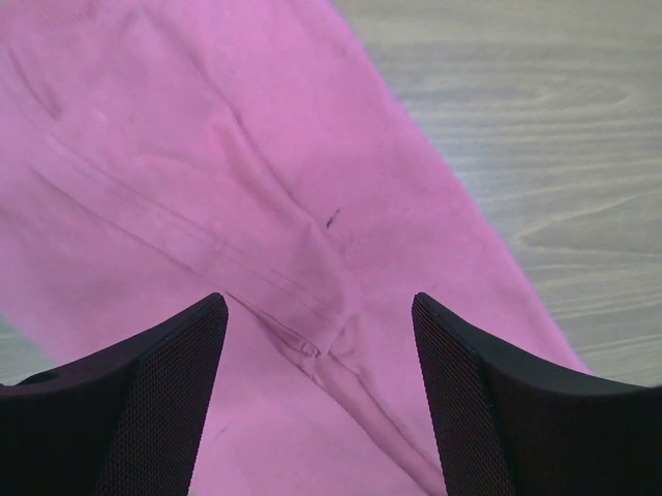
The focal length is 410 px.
(1) What's the approach distance from the fingertips to the cloth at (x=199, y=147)? I need it in inches. Roughly is fine. Just the number.
Solution: 4
